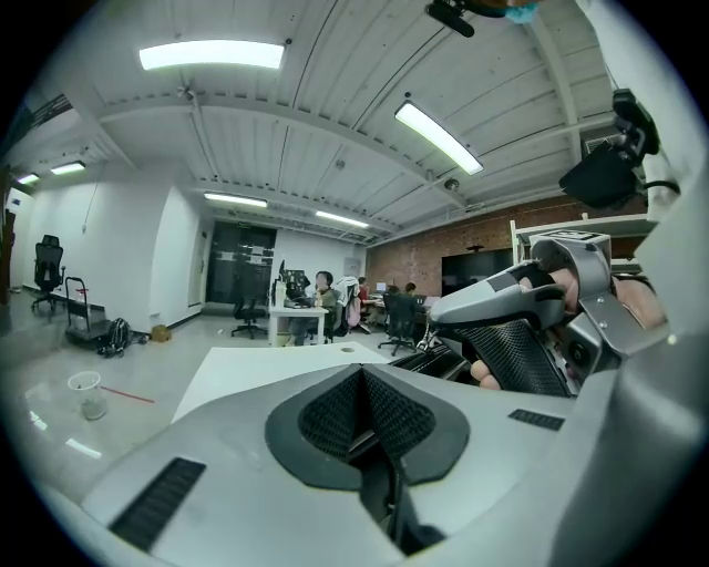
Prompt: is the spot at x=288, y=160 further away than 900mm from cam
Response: yep

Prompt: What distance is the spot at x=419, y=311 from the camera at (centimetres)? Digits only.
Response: 254.8

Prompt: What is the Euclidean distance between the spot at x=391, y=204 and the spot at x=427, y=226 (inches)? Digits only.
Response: 37.8

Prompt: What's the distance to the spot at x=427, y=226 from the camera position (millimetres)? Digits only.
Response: 3393

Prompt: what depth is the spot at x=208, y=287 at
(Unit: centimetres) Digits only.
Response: 326.3

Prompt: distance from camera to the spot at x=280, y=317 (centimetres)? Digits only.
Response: 231.5

